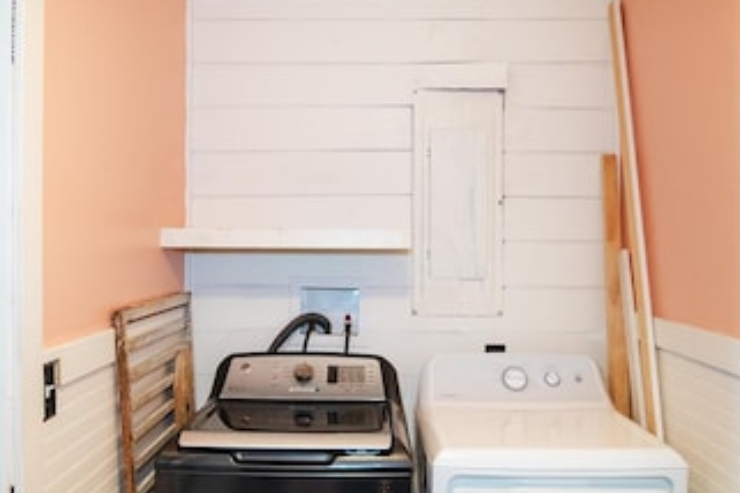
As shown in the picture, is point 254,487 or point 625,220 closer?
point 254,487

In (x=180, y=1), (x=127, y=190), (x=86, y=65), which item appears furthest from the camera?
(x=180, y=1)

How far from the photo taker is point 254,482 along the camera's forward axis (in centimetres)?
135

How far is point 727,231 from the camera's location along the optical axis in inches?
55.7

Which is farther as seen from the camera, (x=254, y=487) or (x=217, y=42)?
(x=217, y=42)

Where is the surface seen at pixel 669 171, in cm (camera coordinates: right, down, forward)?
(91, -23, 168)

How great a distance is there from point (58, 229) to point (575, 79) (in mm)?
1814

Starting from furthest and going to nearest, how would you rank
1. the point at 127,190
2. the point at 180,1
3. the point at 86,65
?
the point at 180,1, the point at 127,190, the point at 86,65

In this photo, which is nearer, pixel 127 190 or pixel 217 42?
pixel 127 190

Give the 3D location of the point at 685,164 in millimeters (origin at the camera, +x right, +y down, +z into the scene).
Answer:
(913, -240, 1591)

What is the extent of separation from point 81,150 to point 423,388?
133cm

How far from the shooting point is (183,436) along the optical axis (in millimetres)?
1411

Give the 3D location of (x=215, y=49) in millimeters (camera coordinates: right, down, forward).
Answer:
(-606, -760, 1989)

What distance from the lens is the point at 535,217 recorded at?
6.67ft

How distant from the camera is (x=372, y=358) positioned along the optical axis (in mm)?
1750

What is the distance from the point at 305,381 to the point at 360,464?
399mm

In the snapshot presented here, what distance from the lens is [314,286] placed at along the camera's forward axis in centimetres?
202

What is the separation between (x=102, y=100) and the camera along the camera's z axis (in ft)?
4.32

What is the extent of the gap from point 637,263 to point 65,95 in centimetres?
177

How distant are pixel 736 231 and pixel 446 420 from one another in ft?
3.08

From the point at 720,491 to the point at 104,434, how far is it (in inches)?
63.6

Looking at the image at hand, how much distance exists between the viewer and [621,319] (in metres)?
1.92

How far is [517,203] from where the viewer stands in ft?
6.66
